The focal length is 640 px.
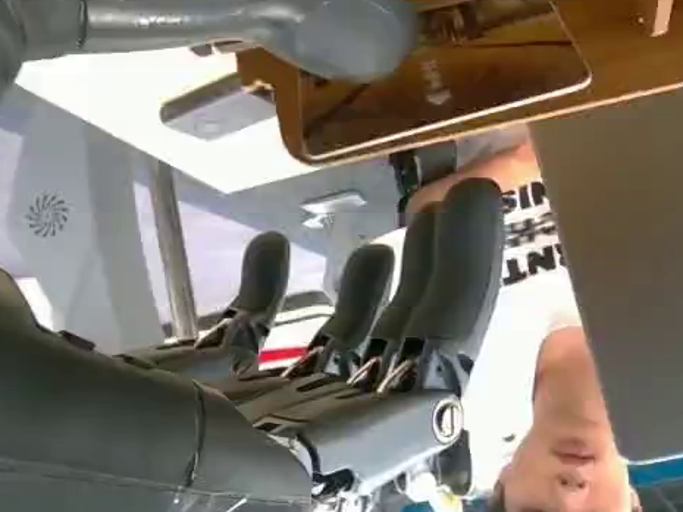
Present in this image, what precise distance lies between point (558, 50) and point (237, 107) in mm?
338

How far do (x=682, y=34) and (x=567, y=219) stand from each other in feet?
0.399

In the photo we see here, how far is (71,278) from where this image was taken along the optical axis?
1394mm

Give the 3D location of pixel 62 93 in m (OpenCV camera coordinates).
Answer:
(-0.167, -0.099, 0.403)

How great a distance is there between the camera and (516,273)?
31.49 inches

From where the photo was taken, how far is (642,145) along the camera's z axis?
0.879ft

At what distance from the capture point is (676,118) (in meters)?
0.268

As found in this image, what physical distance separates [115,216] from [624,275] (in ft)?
4.707

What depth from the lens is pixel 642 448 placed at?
0.747 feet

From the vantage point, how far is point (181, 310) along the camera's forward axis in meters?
2.124

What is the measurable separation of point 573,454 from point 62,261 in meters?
1.108

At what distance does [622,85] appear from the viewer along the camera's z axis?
5.89 inches

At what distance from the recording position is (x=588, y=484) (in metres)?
0.645

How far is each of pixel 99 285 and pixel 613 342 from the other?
1376 millimetres

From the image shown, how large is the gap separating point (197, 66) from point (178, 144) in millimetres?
127

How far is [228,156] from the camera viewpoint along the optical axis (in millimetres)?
564

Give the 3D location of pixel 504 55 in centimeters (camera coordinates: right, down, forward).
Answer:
(3.3, -4.0, 12.5)

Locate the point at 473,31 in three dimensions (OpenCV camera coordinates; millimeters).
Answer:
(27, -46, 130)
